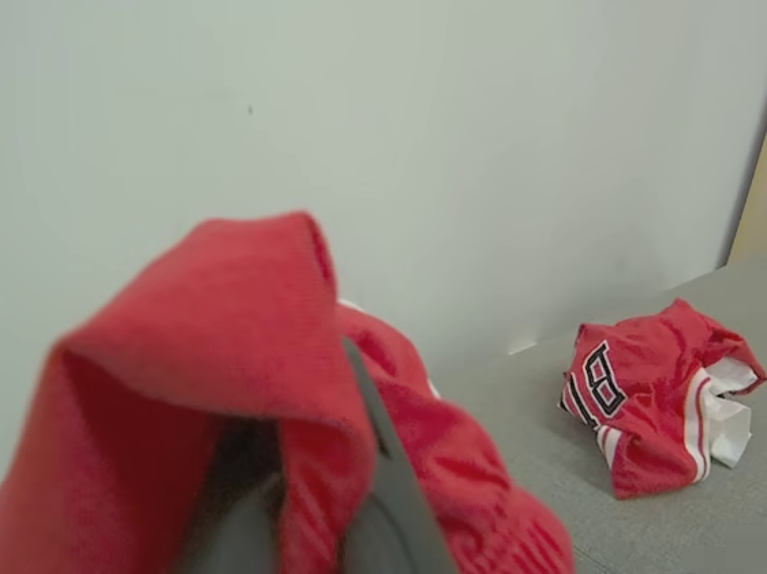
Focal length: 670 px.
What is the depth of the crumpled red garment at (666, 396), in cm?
56.0
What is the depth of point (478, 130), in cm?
91.8
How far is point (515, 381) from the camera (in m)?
0.681
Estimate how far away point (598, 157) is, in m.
1.135
